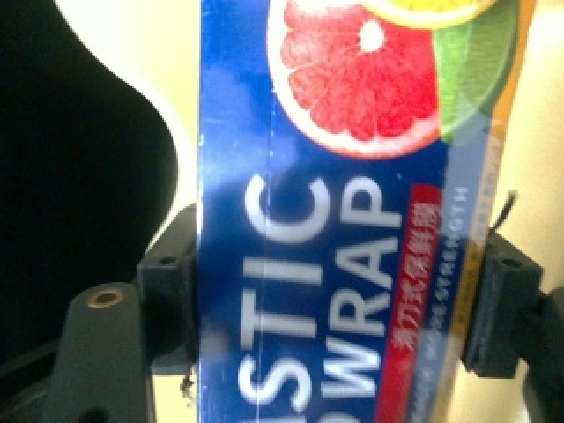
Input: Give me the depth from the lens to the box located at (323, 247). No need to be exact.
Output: 7 centimeters
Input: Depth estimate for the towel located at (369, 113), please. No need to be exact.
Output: not in view
